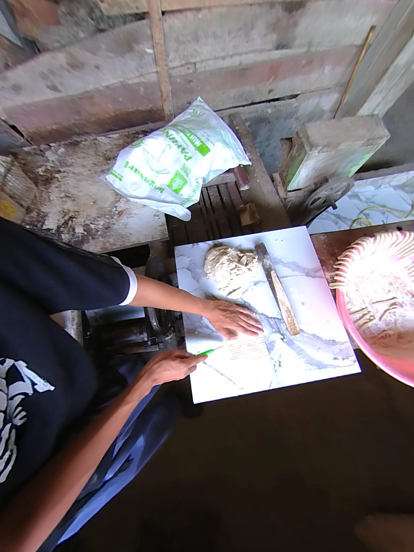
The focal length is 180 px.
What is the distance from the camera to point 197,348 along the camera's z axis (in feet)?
1.76

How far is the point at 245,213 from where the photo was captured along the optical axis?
1.05m

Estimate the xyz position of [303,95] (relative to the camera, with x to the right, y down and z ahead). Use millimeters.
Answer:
(697, -1298, 1260)

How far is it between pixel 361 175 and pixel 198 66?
59.71 inches

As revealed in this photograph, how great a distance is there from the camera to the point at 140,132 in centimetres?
100.8

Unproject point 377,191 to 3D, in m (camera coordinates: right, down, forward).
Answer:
(1.660, -0.820, 1.704)

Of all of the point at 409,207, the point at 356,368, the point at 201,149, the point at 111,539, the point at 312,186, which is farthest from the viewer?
the point at 409,207

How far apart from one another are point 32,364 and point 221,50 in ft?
5.10

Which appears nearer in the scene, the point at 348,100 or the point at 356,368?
the point at 356,368

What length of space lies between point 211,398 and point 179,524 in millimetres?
1641

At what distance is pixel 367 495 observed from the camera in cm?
127.3

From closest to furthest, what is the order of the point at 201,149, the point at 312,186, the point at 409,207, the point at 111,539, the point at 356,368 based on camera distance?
the point at 356,368
the point at 201,149
the point at 312,186
the point at 111,539
the point at 409,207

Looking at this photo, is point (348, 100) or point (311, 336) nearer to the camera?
point (311, 336)

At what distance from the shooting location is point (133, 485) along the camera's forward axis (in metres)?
1.40

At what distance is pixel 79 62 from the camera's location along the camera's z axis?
0.77 m

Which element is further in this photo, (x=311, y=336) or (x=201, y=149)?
(x=201, y=149)

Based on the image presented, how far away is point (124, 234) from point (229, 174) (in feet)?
2.14

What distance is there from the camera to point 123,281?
291 mm

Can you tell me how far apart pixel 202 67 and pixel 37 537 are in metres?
1.63

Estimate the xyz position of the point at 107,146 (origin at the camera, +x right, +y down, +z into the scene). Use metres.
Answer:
(-0.556, -0.722, 0.980)

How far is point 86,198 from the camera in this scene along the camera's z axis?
907 mm

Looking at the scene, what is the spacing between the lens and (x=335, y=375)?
50.5 centimetres

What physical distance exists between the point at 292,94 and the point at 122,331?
1.85m
